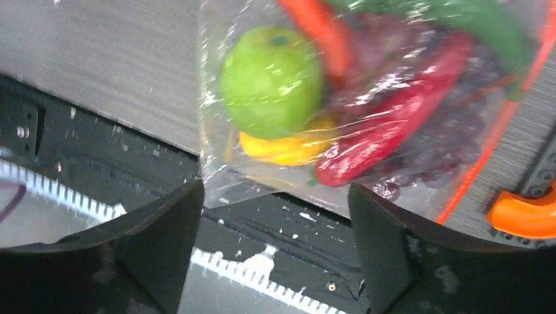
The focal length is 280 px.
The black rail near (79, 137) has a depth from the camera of 32.6 centimeters.
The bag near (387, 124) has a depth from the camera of 20.9 centimeters.
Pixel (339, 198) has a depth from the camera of 29.7 centimeters.
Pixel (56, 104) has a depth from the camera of 32.0 centimeters.
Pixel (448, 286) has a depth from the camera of 6.4 centimeters.
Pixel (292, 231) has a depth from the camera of 31.6 centimeters.
